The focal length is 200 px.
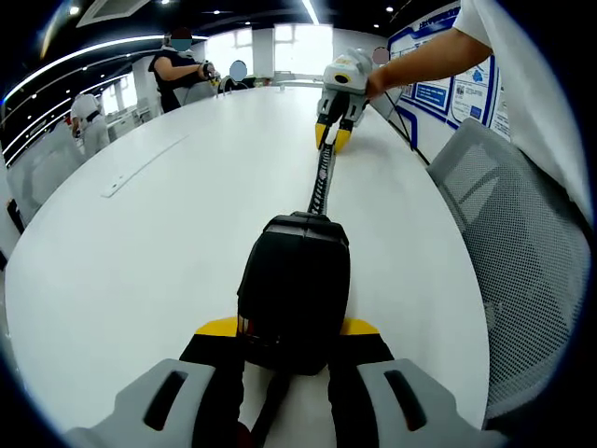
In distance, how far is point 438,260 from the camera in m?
0.172

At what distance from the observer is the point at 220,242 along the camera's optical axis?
185 mm

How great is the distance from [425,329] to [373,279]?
0.068 metres

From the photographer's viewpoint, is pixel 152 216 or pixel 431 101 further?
pixel 431 101

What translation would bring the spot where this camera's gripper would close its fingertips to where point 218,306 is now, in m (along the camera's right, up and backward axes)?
(-0.064, -0.003, -0.023)

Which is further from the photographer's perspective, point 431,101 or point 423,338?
point 431,101

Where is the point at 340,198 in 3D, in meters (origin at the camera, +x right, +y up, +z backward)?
(0.056, 0.037, -0.240)

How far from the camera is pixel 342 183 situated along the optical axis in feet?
0.871

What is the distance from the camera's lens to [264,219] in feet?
0.684

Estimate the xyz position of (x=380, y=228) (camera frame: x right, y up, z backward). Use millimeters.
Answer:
(93, 0, -205)

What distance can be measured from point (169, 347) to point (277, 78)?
18.222ft

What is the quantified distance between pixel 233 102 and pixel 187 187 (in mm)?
822

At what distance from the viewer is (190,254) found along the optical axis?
0.565 feet

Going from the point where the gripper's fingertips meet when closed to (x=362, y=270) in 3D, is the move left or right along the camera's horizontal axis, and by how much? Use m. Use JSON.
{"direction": "right", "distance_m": 0.056}

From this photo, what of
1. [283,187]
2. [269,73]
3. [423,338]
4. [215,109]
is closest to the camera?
[423,338]

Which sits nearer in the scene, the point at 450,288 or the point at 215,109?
the point at 450,288

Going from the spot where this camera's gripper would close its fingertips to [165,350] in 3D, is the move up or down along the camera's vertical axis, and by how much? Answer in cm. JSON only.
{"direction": "down", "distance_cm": 3.5}

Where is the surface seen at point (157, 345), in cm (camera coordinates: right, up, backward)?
(-10.9, -9.2, -10.5)

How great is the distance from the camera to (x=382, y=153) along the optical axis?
35.8cm

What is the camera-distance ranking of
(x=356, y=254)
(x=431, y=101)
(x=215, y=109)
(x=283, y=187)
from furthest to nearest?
(x=431, y=101), (x=215, y=109), (x=283, y=187), (x=356, y=254)

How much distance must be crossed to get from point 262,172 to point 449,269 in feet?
0.909

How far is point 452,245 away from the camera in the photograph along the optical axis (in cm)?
18.7

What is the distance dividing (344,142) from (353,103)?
81 millimetres

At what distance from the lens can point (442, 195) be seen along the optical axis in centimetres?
29.6

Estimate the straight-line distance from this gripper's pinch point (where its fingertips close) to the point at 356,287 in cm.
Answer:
6.2

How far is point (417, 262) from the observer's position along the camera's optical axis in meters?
0.171

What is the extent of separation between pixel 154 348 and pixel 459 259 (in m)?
0.318
